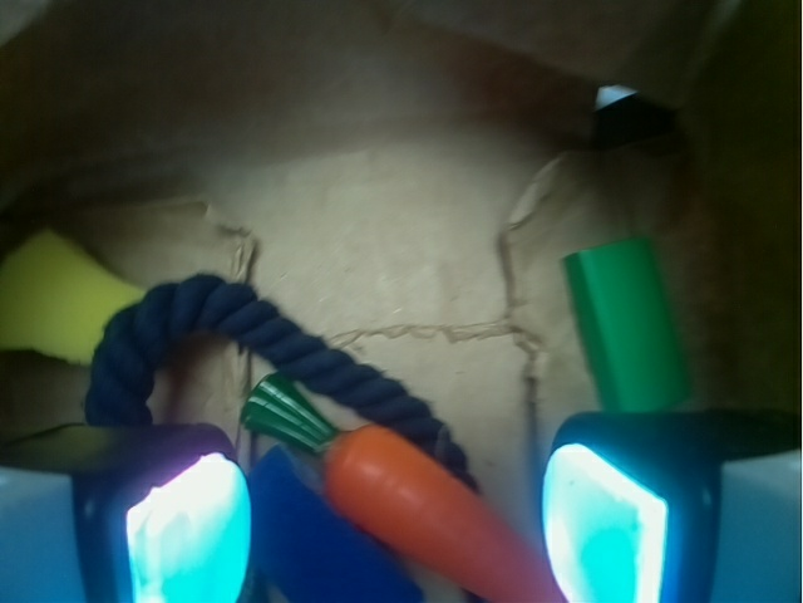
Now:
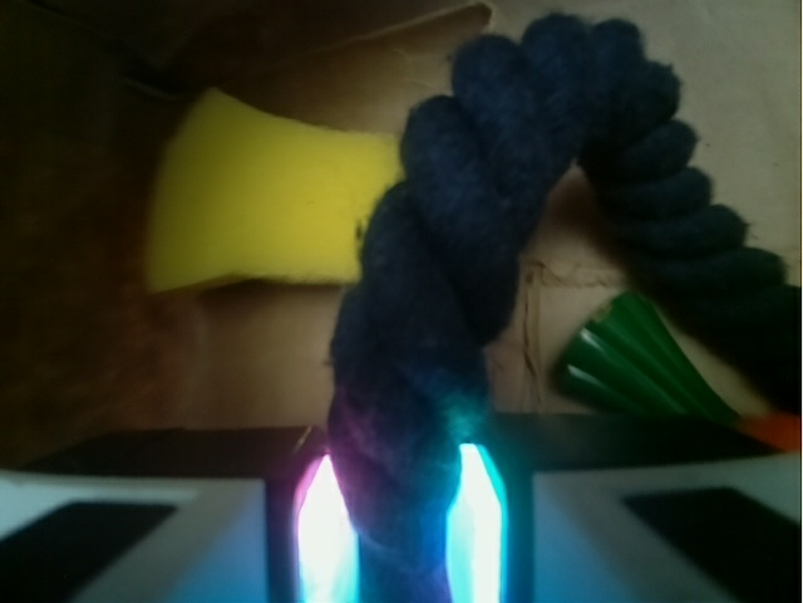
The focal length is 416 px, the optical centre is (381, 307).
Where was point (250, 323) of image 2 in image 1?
[52, 393]
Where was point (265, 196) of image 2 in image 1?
[56, 308]
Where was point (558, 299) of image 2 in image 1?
[261, 361]
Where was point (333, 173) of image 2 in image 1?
[101, 294]
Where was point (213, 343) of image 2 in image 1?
[23, 410]
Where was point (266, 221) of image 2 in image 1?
[57, 324]
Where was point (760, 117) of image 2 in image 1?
[379, 246]
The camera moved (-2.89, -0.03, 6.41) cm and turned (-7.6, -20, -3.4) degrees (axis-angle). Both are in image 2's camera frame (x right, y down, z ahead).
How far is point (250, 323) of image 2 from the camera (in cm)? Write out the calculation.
In image 1: (52, 393)
Lens distortion: too large to triangulate
Estimated depth: about 11.3 cm
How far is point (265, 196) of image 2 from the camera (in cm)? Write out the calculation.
In image 1: (56, 308)
Lens distortion: too large to triangulate
Estimated depth: about 8.1 cm
